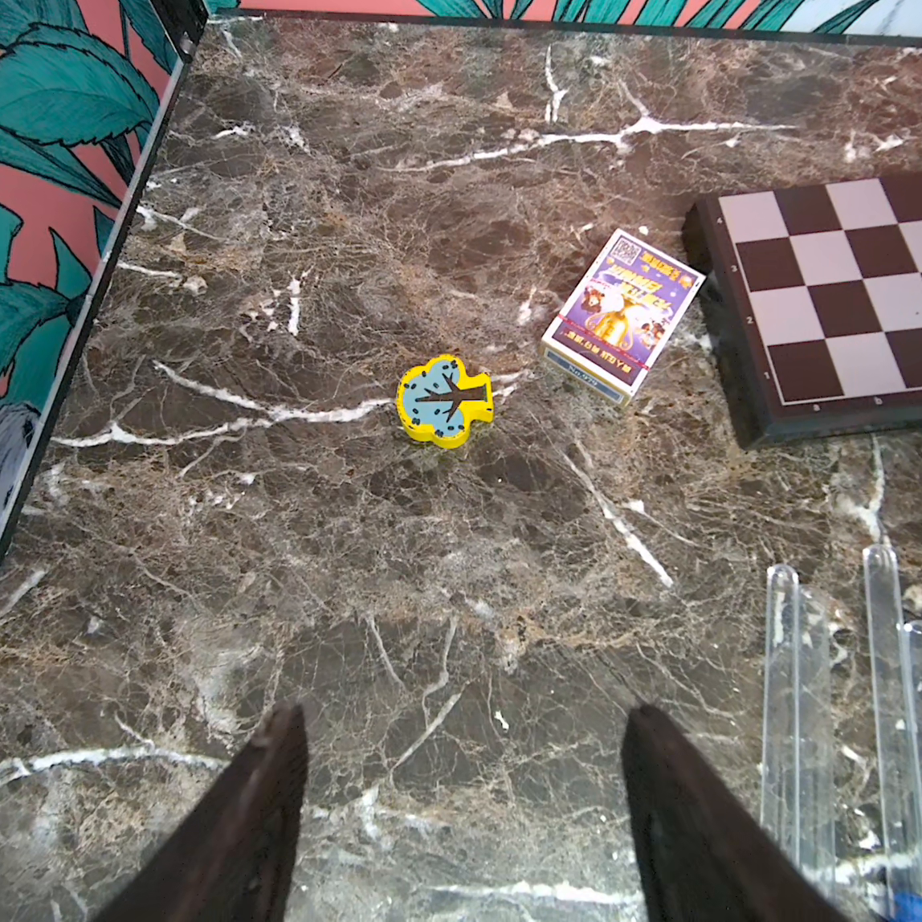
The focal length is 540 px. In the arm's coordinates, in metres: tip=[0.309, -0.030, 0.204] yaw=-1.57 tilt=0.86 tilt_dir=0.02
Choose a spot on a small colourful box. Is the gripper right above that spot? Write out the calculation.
Small colourful box: at (610, 331)
Going straight down, the gripper lands at: (466, 689)
Error right in the image ≈ 0.085 m
Error up in the image ≈ 0.176 m
Image right, in the arm's axes = (cos(yaw), sin(yaw)) = (cos(-1.57), sin(-1.57)) = (0.001, -1.000)
Image up, in the arm's axes = (-sin(yaw), cos(yaw)) = (1.000, 0.001)
Move = error right × image right + error up × image up = 0.085 × (0.001, -1.000) + 0.176 × (1.000, 0.001) = (0.176, -0.085) m
New position = tip + move = (0.309, -0.030) + (0.176, -0.085) = (0.485, -0.115) m
Length of the move = √(0.176² + (-0.085)²) = 0.195 m
Lined up (within 0.02 m)? 0.195 ≥ 0.02, so no
